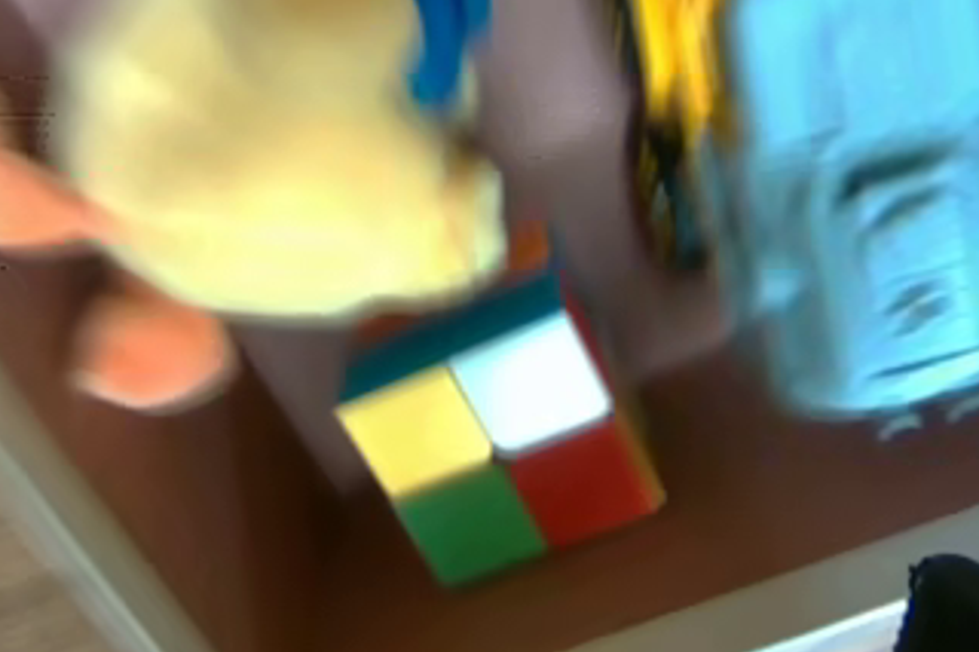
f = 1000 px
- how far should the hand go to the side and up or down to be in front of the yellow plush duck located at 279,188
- left: 0.9 inches; up: 0.4 inches
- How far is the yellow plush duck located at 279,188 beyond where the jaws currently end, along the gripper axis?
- 3.0 inches
